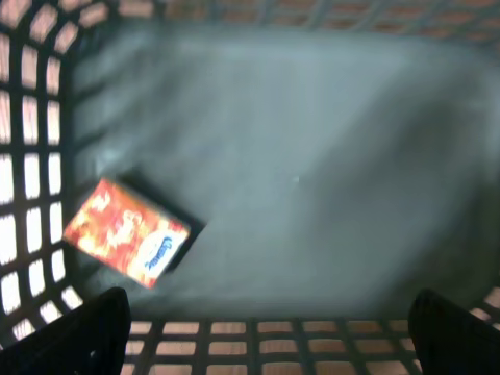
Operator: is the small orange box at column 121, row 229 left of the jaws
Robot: yes
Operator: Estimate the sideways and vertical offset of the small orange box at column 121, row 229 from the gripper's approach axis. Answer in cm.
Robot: Move 10.6 cm left and 6.2 cm down.
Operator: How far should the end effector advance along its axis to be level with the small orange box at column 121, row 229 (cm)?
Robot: 13.6 cm along the approach axis.
